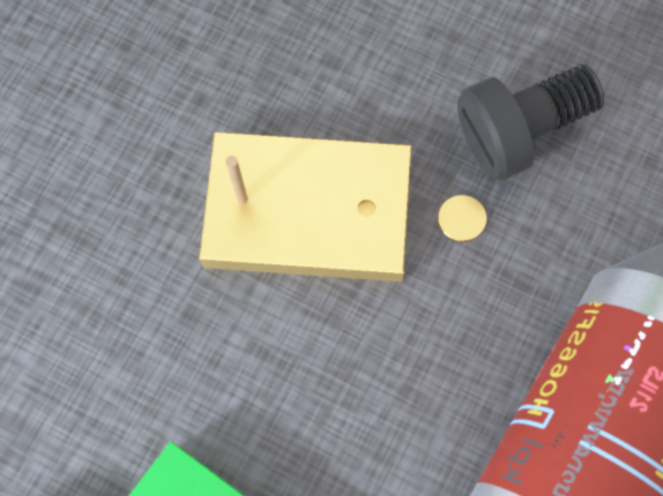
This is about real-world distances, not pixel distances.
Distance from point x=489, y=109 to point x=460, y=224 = 49 millimetres
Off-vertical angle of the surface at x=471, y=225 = 90 deg
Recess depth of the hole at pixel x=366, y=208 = 4 millimetres
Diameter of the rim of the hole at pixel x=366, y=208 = 7 millimetres
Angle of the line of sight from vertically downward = 18 deg
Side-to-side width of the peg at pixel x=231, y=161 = 4 millimetres
